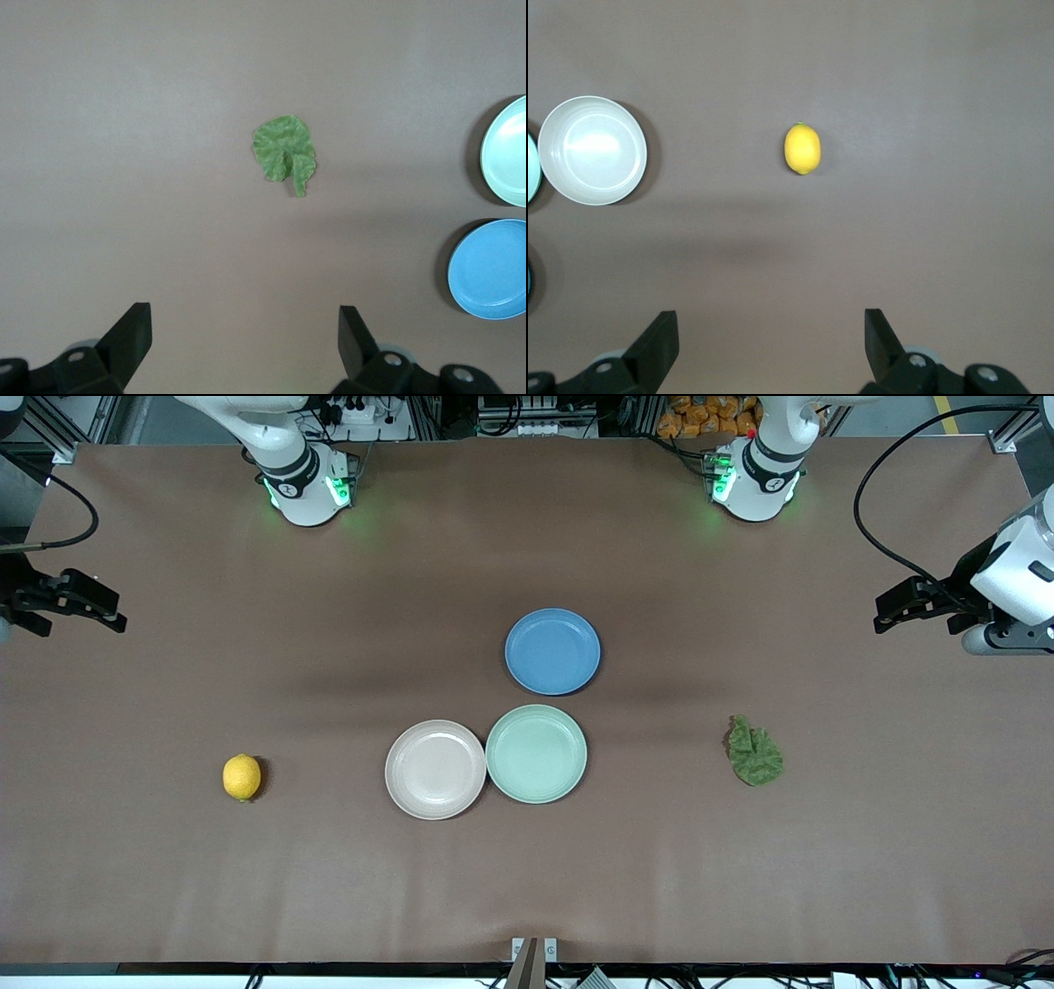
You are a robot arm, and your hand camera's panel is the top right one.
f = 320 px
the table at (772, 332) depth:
24.8 inches
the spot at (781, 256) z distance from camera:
24.1 inches
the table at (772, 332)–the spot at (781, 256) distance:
6.3 inches
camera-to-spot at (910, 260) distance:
24.0 inches
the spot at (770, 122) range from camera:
23.0 inches
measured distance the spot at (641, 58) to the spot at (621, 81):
2.2 inches
